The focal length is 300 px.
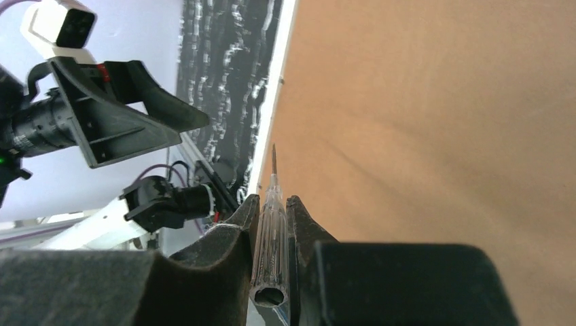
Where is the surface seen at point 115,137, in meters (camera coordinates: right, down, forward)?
(-0.164, -0.027, 0.277)

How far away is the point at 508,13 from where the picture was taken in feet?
0.535

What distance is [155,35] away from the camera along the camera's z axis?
648 millimetres

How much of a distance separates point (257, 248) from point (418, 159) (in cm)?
15.0

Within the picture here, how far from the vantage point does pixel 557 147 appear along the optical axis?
151mm

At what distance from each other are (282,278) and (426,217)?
0.149 m

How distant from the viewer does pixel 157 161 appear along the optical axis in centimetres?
80.3

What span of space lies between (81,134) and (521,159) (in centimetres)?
33.3

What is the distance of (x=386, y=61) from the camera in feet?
0.744

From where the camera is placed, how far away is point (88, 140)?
26.4 centimetres

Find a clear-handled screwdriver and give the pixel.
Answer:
(270, 238)

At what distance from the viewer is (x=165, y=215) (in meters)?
0.482

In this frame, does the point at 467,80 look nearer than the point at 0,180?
Yes

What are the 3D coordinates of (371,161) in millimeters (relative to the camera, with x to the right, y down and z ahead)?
(69, -3, 246)

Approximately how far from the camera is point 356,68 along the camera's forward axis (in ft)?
0.821

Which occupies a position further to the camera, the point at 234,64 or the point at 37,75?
the point at 234,64

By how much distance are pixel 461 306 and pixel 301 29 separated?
1.029 feet
